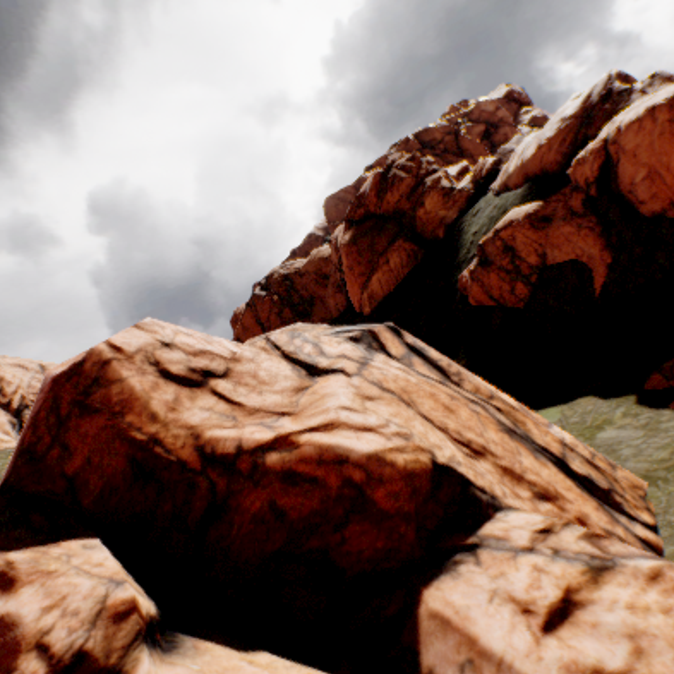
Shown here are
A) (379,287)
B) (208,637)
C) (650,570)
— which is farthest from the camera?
(379,287)

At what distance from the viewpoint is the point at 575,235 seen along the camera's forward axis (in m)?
25.6

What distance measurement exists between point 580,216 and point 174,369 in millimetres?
22310

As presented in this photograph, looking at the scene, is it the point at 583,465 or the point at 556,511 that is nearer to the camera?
the point at 556,511

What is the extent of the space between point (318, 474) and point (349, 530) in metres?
0.85

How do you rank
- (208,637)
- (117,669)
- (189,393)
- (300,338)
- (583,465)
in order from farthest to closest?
(583,465)
(300,338)
(189,393)
(208,637)
(117,669)

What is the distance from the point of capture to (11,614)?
5282 mm

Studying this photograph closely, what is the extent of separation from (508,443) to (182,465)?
6958mm

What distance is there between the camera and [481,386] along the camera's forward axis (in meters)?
13.7

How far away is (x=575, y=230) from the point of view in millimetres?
25584

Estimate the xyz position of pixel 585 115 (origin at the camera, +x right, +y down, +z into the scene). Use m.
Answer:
(11.62, -10.43, 28.29)

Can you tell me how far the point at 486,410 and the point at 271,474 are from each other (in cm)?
636

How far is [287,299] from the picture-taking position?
62.7 m

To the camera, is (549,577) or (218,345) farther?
(218,345)

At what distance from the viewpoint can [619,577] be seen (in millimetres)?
6767

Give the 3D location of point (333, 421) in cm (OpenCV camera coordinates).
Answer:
(-9, 131, 838)

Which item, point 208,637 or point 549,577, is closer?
point 208,637

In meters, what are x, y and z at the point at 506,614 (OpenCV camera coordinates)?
(1.89, 3.18, 6.36)

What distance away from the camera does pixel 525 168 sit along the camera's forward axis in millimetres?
30489

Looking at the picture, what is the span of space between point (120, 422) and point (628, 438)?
49.8 feet

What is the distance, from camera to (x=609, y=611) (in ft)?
20.7

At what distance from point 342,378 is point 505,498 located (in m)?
3.32

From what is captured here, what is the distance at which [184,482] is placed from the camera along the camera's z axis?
7.48 metres
